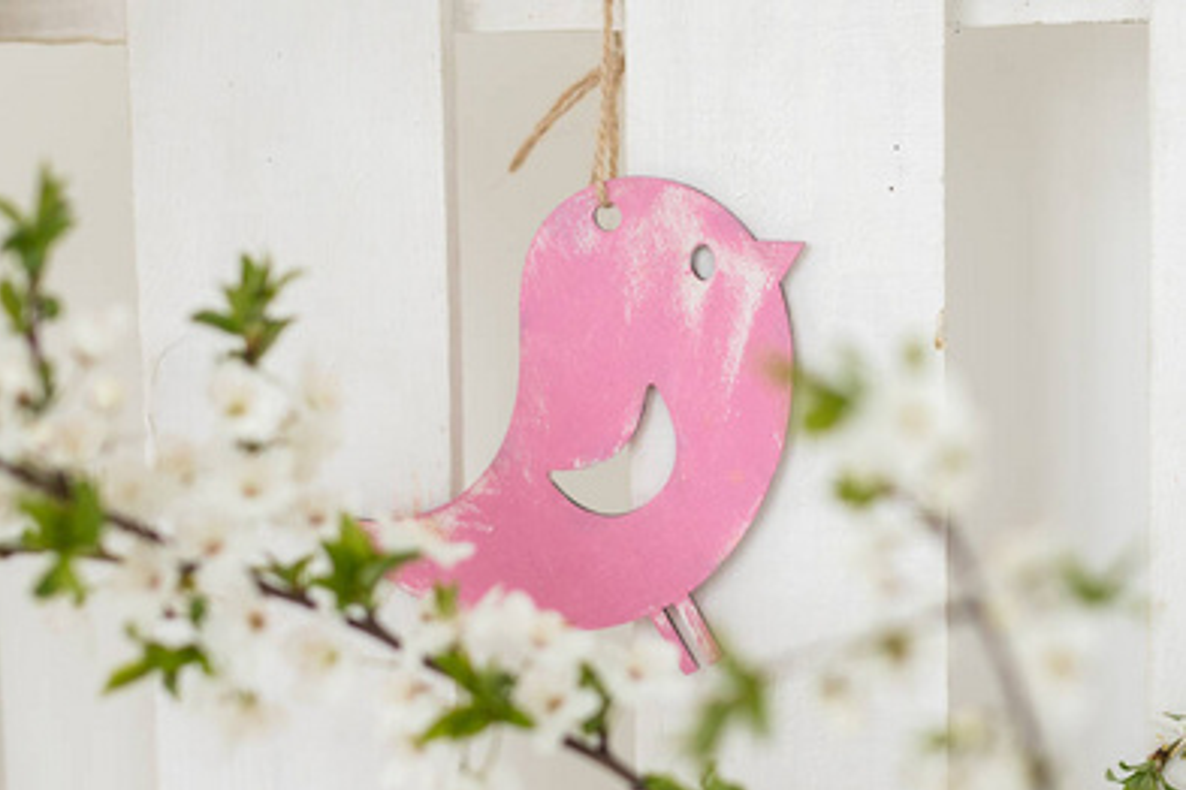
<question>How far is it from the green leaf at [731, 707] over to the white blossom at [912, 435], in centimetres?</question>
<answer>Approx. 5.4 centimetres</answer>
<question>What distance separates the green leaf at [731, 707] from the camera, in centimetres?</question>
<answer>Approx. 48.3 centimetres</answer>
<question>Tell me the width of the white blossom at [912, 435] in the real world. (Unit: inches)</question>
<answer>Approx. 1.0 inches</answer>
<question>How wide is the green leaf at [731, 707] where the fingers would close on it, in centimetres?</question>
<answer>Approx. 1.1 centimetres</answer>
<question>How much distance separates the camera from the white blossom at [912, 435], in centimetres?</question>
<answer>Approx. 47.1 centimetres</answer>
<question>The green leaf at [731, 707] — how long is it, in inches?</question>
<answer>Approx. 0.7 inches</answer>
